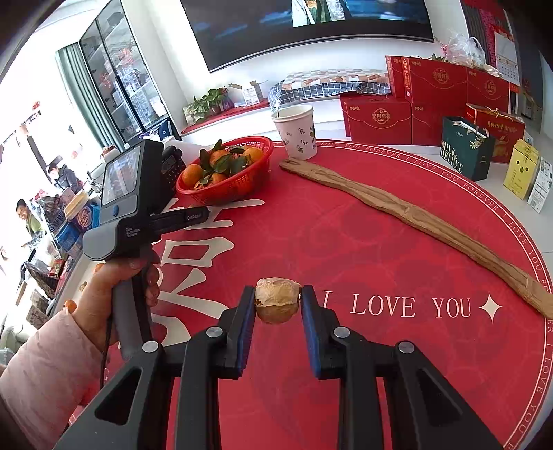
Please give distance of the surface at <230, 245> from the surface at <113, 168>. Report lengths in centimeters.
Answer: approximately 16.7 centimeters
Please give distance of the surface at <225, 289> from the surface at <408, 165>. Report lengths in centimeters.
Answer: approximately 30.0 centimeters
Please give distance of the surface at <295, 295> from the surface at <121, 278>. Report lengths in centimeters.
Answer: approximately 14.9 centimeters
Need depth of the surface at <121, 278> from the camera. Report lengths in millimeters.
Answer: approximately 145 millimeters
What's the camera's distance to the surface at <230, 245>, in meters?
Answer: approximately 0.251 meters
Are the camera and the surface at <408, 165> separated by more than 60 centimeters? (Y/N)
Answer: N
